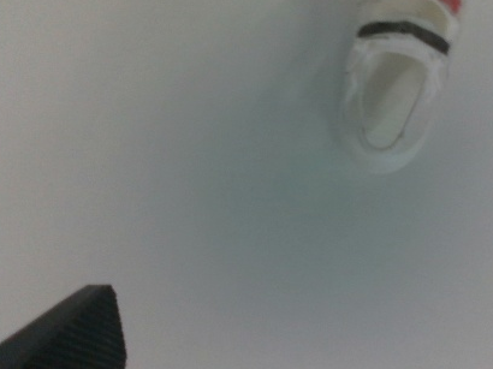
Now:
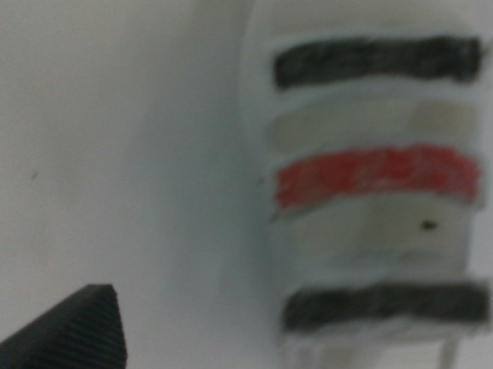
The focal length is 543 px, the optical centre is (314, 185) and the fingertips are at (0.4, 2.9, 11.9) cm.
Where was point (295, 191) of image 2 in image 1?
out of view
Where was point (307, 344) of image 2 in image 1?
[364, 49]
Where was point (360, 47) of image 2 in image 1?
out of view
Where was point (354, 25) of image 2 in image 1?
out of view
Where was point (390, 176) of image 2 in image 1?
out of view
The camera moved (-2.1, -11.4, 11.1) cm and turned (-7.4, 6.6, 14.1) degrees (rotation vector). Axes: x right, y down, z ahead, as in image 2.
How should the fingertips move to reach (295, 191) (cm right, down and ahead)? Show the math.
In image 1: out of view, so can't triangulate
Depth by eye ≈ 10.8 cm
Right of the camera = (x - centre x) × depth / focal length = (295 - 314) × 10.8 / 543 = -0.4 cm
Down from the camera = (y - centre y) × depth / focal length = (191 - 185) × 10.8 / 543 = 0.1 cm
From the fingertips = (right, down, depth) - fingertips = (-0.4, 0.1, 10.8) - (0.4, 2.9, 11.9) = (-0.8, -2.8, -1.1) cm
Would closing now pinch that exact spot? no
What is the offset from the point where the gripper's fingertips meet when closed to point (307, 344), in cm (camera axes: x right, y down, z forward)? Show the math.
In image 1: (364, 49)
Lens distortion: small
Without the rotation = (364, 49) rotated by (7.4, -6.6, -14.1) degrees = (258, -29)
Disparity in y = -29 - 344 = -373 px
Pixels from centre = -29 - 185 = -214 px
Depth = (focal length × move down - pixels from centre × move ahead) / disparity = (543 × (-11.4) - (-214) × 11.1) / (-373) = (-6190.2 - (-2375.4)) / (-373) = -3814.8 / (-373) = 10.2 cm
Right of the camera = (x - centre x) × depth / focal length = (307 - 314) × 10.2 / 543 = -0.1 cm
Down from the camera = (y - centre y) × depth / focal length = (344 - 185) × 10.2 / 543 = 3.0 cm
From the fingertips = (right, down, depth) - fingertips = (-0.1, 3.0, 10.2) - (0.4, 2.9, 11.9) = (-0.5, 0.1, -1.7) cm
Would closing now pinch that exact spot? yes
